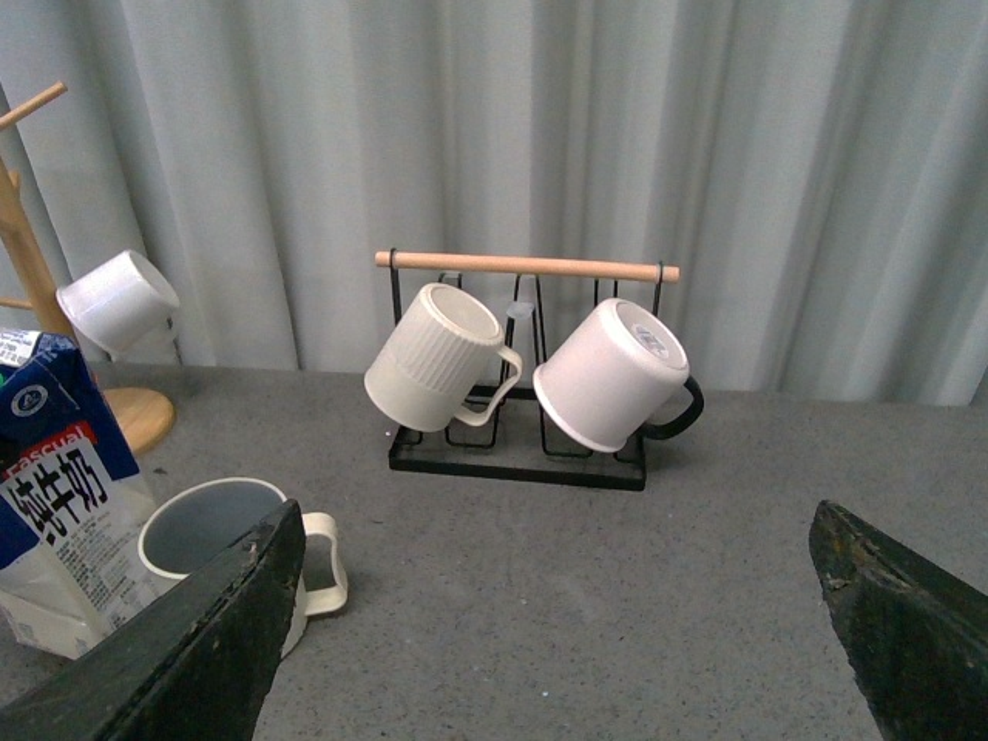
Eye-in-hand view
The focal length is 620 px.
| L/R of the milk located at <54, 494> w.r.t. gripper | Left. |
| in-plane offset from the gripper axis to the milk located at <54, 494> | Left: 231 mm and down: 136 mm. |
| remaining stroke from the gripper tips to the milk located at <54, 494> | 161 mm. |
